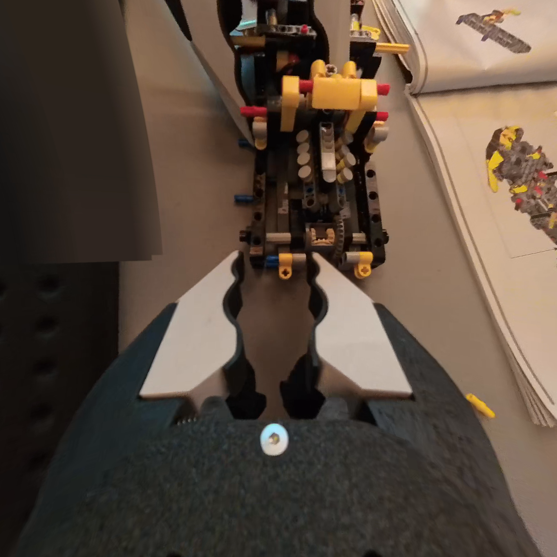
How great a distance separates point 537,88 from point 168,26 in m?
0.33

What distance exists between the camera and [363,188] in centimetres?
15.3

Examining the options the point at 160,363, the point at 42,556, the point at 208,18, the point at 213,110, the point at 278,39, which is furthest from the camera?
the point at 213,110

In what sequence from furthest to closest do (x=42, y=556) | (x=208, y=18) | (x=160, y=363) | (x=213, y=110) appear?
(x=213, y=110) → (x=208, y=18) → (x=160, y=363) → (x=42, y=556)

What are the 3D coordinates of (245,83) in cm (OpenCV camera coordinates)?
(-2.7, -16.2, 19.4)

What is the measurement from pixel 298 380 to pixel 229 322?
3.35 inches

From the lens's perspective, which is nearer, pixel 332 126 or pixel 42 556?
pixel 42 556

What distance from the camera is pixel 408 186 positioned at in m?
0.18

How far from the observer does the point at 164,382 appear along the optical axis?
0.07 metres

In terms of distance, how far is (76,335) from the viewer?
5.00 inches

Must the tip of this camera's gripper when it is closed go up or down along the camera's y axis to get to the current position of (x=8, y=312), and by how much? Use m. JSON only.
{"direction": "down", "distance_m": 0.033}

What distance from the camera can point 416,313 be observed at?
0.16m

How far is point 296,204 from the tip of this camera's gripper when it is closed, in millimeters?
39

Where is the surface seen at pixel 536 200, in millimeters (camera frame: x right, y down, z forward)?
(206, -63, 187)

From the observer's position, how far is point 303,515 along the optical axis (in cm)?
4.0

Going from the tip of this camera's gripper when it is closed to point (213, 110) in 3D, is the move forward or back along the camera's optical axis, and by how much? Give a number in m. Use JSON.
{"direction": "forward", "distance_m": 0.034}

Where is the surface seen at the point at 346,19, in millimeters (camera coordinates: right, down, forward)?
(38, -144, 130)

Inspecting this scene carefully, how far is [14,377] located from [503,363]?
0.29 meters

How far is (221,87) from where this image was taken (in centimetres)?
14.8

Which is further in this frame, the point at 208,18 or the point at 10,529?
the point at 208,18

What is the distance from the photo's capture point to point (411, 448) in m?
0.05

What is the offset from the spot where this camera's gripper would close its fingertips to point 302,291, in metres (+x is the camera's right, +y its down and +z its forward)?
(0.017, 0.024, 0.008)

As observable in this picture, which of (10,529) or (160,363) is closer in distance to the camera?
(160,363)

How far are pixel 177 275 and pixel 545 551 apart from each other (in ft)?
0.91

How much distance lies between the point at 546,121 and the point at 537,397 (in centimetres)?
23.0

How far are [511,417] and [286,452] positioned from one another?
0.19 meters

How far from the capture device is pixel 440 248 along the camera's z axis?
6.87 inches
